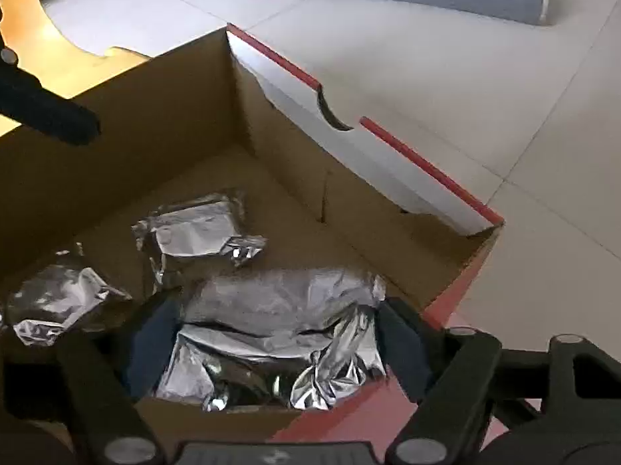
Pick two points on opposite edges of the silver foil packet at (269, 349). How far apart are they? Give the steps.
True size ~ 4.0 cm
Endpoints: (269, 271), (270, 405)
Size in the image = sqrt((270 - 269)**2 + (405 - 271)**2) = 134 px
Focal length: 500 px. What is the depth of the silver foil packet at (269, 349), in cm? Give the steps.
Distance = focal length * true size / size in the image = 500 * 4.0 / 134 = 14.9 cm
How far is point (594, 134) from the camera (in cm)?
79.4
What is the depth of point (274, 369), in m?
0.134
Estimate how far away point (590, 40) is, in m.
1.010
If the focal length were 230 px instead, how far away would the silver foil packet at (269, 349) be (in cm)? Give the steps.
Distance = focal length * true size / size in the image = 230 * 4.0 / 134 = 6.9 cm
